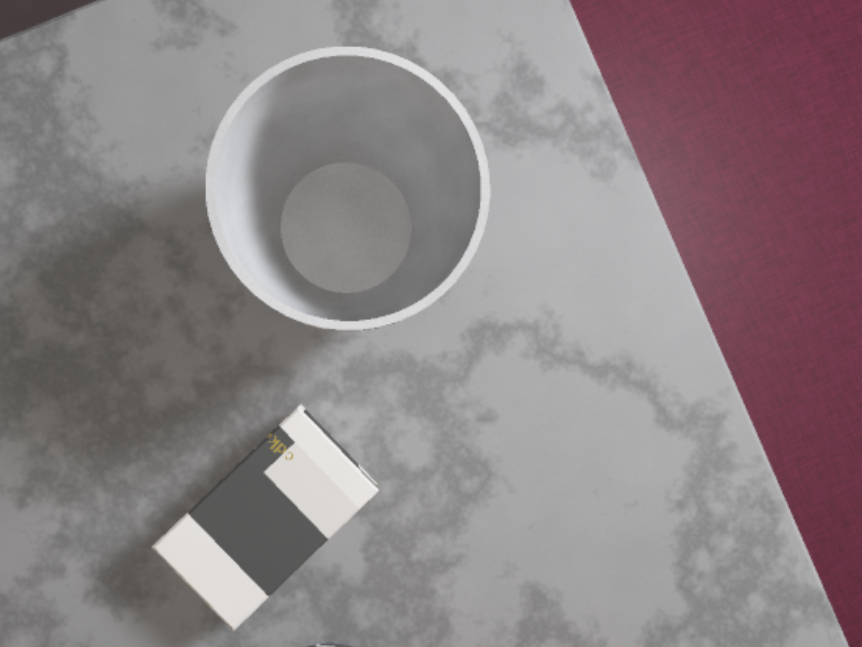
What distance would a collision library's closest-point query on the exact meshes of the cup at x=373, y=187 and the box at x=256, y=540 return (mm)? 29
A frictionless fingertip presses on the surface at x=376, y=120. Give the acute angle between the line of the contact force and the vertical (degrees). 76
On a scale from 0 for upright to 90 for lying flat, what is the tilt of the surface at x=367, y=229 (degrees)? 90
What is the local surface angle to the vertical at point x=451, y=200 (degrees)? 11
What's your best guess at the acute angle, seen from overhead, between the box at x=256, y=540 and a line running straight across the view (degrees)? 44
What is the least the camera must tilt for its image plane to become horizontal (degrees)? 7
